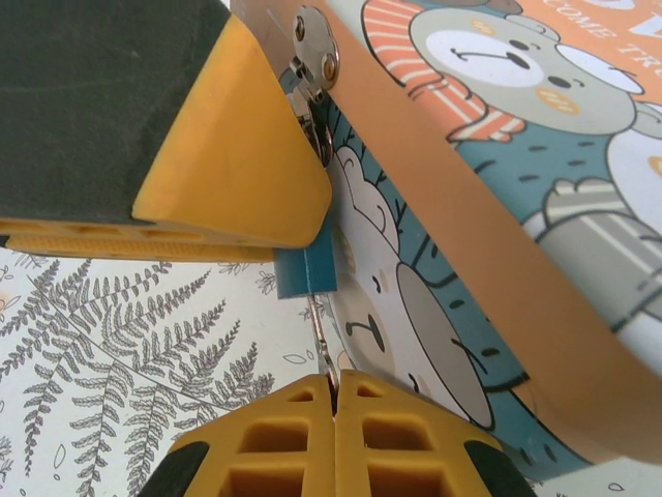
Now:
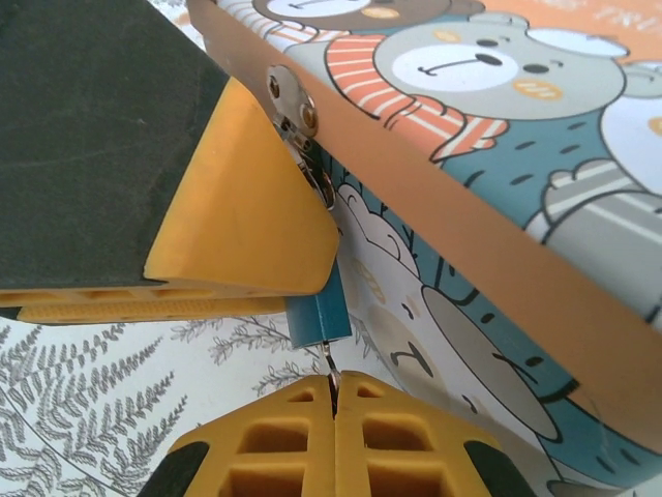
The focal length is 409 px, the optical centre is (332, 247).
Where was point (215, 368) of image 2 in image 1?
[263, 297]
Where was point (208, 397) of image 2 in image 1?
[259, 320]
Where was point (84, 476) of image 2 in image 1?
[155, 384]
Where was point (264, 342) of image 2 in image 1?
hidden
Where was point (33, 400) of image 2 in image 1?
[95, 323]
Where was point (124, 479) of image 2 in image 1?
[192, 387]
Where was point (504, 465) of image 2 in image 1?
on the gripper
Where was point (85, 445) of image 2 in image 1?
[151, 360]
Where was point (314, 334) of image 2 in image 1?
moved
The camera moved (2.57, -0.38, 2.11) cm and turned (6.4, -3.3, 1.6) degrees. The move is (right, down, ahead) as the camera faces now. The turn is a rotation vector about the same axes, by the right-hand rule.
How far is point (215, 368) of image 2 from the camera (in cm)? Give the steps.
Same point in image 1: (263, 297)
Lens distortion: small
Without the rotation = (263, 297) rotated by (-6.4, 3.3, -1.6) degrees = (288, 345)
Disparity in x = 288 - 215 = 73 px
Pixels from centre = 288 - 332 = -44 px
Depth = (focal length * move right - pixels from centre * move ahead) / disparity = (409 * 2.57 - (-44) * 2.11) / 73 = (1051.13 - (-92.84)) / 73 = 1143.97 / 73 = 15.7 cm
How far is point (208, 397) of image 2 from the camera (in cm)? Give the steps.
Same point in image 1: (259, 320)
Lens distortion: small
Without the rotation = (259, 320) rotated by (-6.4, 3.3, -1.6) degrees = (284, 369)
Disparity in x = 284 - 208 = 76 px
Pixels from centre = 284 - 332 = -48 px
Depth = (focal length * move right - pixels from centre * move ahead) / disparity = (409 * 2.57 - (-48) * 2.11) / 76 = (1051.13 - (-101.28)) / 76 = 1152.41 / 76 = 15.2 cm
